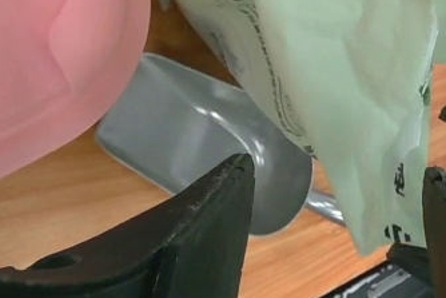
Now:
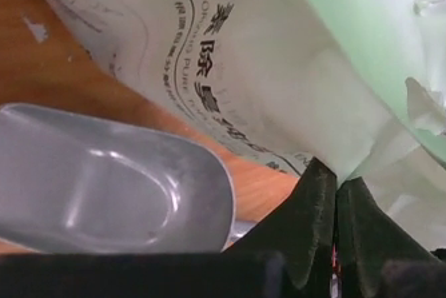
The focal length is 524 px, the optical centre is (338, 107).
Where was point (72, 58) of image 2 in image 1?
[189, 27]
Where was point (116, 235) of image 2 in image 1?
hidden
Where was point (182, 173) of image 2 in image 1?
[267, 140]
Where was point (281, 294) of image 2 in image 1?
on the gripper
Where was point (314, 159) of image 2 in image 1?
on the gripper
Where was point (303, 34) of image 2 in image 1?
out of view
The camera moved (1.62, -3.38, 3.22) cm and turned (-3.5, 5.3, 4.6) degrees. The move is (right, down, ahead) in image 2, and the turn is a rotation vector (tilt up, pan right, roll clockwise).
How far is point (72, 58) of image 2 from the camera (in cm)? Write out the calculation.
Match in image 1: (189, 27)
Lens distortion: small
Without the rotation = (189, 27) rotated by (3.5, -5.3, -4.6) degrees = (126, 6)
Disparity in x = 126 - 72 = 54 px
Pixels from centre = 126 - 338 = -212 px
Depth = (focal length × move right - pixels from centre × move ahead) / disparity = (524 × 1.62 - (-212) × 3.22) / 54 = (848.88 - (-682.64)) / 54 = 1531.52 / 54 = 28.4 cm
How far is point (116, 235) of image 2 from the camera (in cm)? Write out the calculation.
Match in image 1: hidden, so can't triangulate
Estimated depth ≈ 29.3 cm
